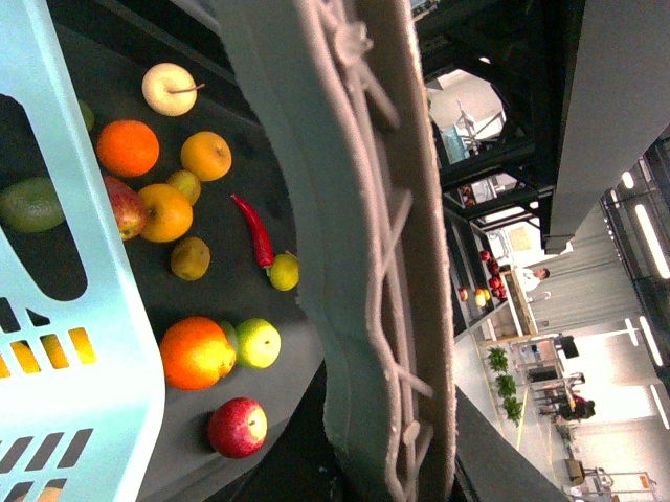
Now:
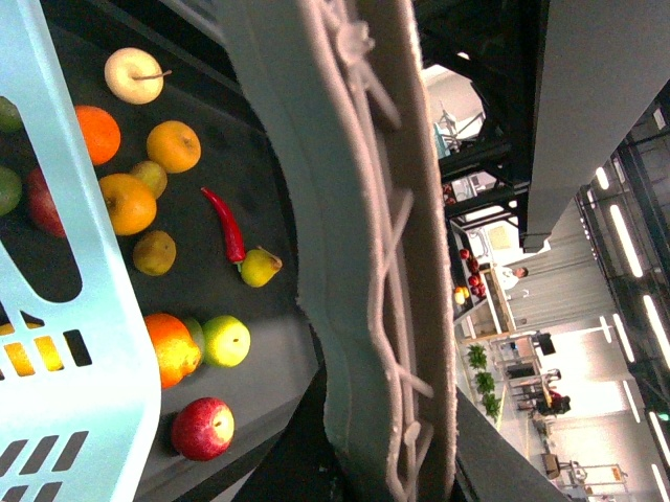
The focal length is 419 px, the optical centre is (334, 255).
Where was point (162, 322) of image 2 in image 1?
[200, 325]
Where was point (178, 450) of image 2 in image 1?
[214, 447]
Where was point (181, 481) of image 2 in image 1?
[218, 477]
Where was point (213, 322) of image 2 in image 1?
[245, 325]
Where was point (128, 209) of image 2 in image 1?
[167, 217]
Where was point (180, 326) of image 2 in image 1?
[216, 329]
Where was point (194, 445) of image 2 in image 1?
[229, 442]
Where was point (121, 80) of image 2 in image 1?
[158, 93]
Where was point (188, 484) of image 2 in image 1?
[225, 480]
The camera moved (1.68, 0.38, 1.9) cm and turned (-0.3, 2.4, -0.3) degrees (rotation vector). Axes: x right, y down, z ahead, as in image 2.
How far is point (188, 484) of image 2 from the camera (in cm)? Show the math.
In image 1: (225, 480)
Lens distortion: small
Corrected for the turn = (225, 480) rotated by (0.3, -2.4, 0.3) degrees = (205, 479)
Shift in x = 205 − 188 = 17 px
Pixels from centre = 205 − 334 = -129 px
Depth = (focal length × move right − pixels from centre × move ahead) / shift = (419 × 1.68 − (-129) × 1.9) / 17 = (703.92 − (-245.1)) / 17 = 949.02 / 17 = 55.8 cm
